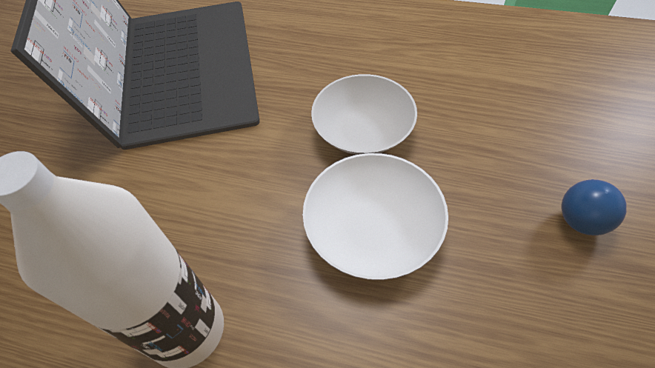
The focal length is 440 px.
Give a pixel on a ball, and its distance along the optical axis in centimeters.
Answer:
(593, 207), 49.9 centimeters

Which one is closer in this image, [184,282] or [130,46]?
[184,282]

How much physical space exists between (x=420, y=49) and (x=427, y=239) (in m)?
0.364

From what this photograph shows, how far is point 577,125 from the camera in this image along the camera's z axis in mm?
640

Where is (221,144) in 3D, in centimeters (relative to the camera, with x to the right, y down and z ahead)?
(-15.6, -5.9, 65.2)

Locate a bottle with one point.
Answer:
(107,262)

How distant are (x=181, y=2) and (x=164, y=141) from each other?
13.79 inches

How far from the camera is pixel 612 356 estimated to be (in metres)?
0.467

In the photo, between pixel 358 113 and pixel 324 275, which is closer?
pixel 324 275

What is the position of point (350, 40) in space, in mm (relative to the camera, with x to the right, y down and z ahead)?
(39, -249, 767)

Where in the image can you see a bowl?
(364, 114)

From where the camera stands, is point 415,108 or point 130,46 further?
point 130,46

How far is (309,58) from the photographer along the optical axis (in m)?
0.745

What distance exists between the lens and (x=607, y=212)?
495 mm

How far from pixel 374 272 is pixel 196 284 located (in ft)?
0.660

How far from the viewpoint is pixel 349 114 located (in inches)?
26.24

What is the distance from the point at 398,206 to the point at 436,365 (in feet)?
0.643

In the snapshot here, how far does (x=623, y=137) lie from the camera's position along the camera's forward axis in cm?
62.4

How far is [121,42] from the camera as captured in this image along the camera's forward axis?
0.740 meters

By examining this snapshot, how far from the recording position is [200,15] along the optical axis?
80.6 centimetres
